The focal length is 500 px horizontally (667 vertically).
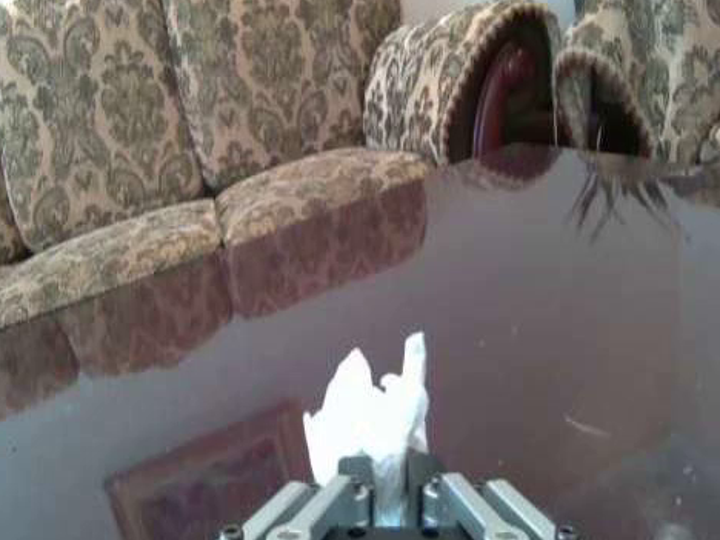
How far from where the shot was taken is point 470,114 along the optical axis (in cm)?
116.1

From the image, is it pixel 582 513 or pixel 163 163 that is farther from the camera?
pixel 163 163

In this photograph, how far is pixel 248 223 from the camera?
105.9cm

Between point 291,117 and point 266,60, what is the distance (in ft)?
0.478

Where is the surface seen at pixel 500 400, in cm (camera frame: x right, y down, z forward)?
(7.7, 5.4, 27.4)

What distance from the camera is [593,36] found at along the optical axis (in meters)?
1.007

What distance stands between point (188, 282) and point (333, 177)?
0.583m

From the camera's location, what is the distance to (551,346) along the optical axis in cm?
31.0

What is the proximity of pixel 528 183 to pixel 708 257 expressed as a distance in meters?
0.288

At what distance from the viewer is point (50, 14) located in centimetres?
144.2

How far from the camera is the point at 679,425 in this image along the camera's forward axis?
227 millimetres

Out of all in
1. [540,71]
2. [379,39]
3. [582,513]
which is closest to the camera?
[582,513]

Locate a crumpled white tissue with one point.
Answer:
(373, 414)

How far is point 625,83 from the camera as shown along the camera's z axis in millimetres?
992

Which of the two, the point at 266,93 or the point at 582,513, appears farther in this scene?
the point at 266,93

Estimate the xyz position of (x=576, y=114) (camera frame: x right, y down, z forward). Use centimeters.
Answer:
(48.9, -26.3, 115.1)

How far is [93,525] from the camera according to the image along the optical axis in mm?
270

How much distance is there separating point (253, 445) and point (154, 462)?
67 millimetres
